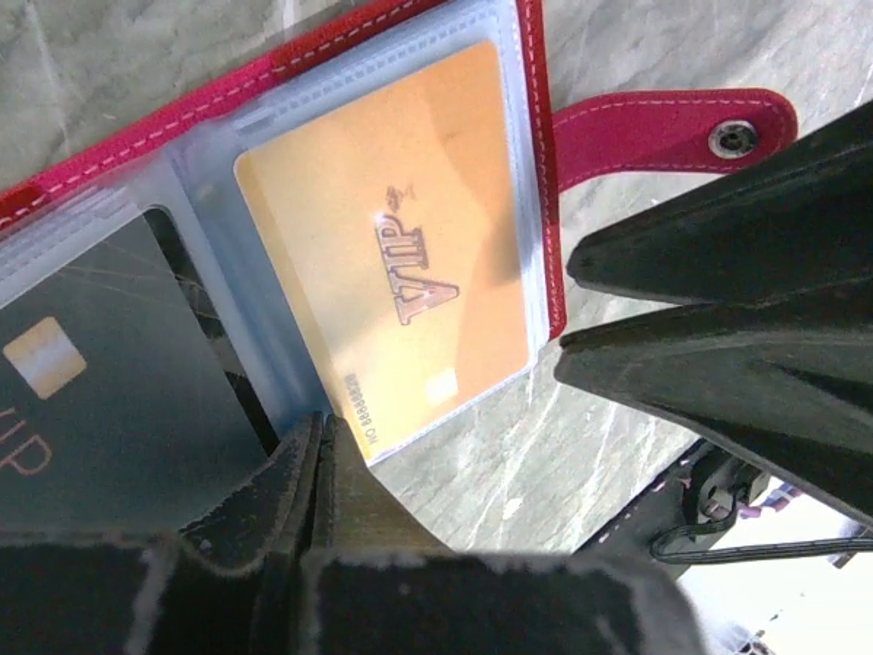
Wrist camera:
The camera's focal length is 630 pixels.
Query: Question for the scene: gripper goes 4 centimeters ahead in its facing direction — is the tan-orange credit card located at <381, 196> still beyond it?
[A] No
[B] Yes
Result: A
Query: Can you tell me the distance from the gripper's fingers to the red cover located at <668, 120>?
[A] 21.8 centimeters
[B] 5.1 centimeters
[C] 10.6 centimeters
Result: C
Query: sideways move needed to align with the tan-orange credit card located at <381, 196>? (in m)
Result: right by 0.012 meters
